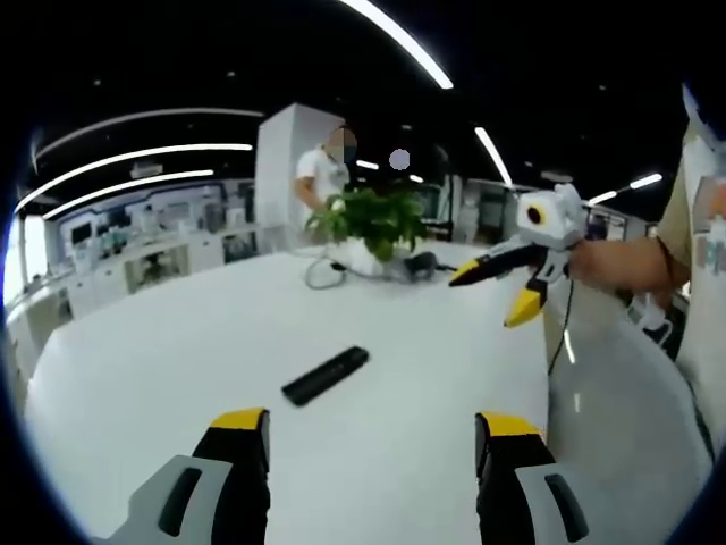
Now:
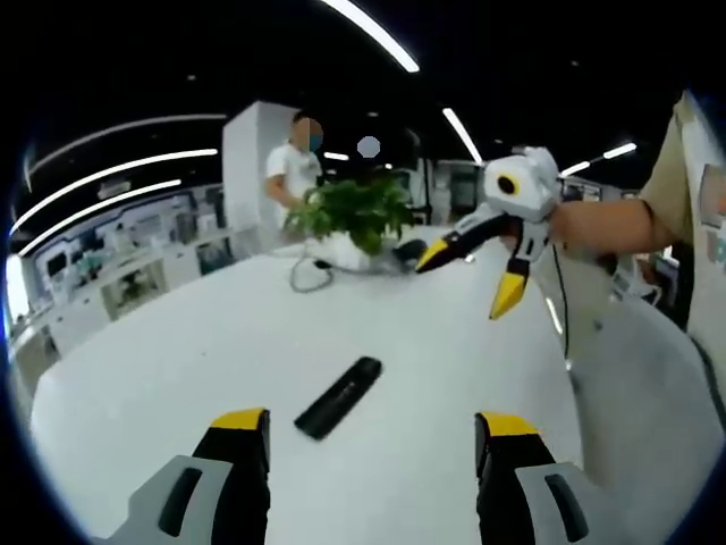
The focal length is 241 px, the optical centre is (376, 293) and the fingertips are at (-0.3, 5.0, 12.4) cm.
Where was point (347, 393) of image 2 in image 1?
[334, 372]
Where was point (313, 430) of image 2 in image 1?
[297, 398]
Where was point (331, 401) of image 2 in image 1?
[319, 376]
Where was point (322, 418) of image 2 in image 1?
[307, 389]
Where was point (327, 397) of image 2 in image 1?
[316, 373]
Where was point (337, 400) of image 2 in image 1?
[324, 376]
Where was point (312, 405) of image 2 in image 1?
[301, 378]
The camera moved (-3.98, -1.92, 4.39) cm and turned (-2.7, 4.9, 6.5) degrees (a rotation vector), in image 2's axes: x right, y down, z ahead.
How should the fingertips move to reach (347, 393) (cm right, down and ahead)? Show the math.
In image 1: (334, 372)
Lens distortion: small
With the camera's turn undone = (334, 372) rotated by (2.7, -4.9, -6.5) degrees = (322, 366)
Shift in y = 366 − 393 = -27 px
Pixels from centre = 366 − 293 = 73 px
Depth = (focal length × move down − pixels from centre × move ahead) / shift = (241 × (-1.92) − 73 × 4.39) / (-27) = (-462.72 − 320.47) / (-27) = -783.19 / (-27) = 29.0 cm
Right of the camera ≈ -3.7 cm
Down from the camera ≈ 12.7 cm
From the fingertips = (right, down, depth) − fingertips = (-3.7, 12.7, 29.0) − (-0.3, 5.0, 12.4) = (-3.4, 7.7, 16.6) cm
Would closing now pinch that exact spot? no
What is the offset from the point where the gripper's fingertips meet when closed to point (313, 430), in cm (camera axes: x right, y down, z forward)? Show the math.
In image 1: (297, 398)
Lens distortion: too large to triangulate
Depth by eye ≈ 22.7 cm
Right of the camera ≈ -6.8 cm
Down from the camera ≈ 14.9 cm
From the fingertips = (right, down, depth) − fingertips = (-6.8, 14.9, 22.7) − (-0.3, 5.0, 12.4) = (-6.5, 9.9, 10.3) cm
Would closing now pinch that exact spot? no
